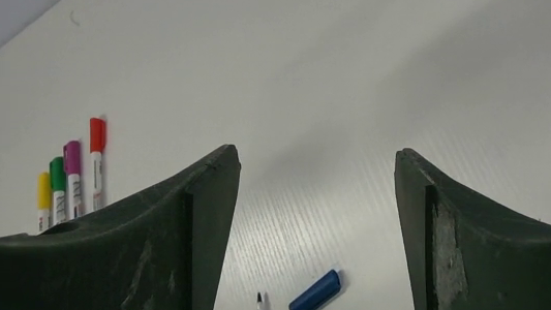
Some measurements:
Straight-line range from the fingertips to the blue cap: 0.171 meters.
